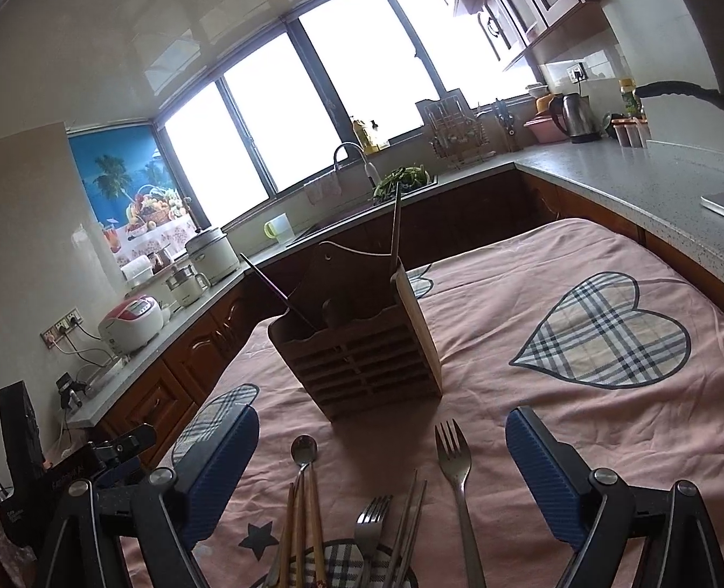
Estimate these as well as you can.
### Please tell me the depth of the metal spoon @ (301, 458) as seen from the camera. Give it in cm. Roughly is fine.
~33 cm.

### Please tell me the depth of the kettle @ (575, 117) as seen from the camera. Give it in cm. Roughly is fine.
~104 cm.

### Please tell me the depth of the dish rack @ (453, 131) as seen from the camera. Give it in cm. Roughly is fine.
~152 cm.

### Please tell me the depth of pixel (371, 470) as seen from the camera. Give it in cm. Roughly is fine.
~28 cm.

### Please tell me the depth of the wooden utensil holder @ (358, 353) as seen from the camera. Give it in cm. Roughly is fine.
~33 cm.

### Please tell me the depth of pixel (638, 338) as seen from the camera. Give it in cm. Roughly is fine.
~24 cm.

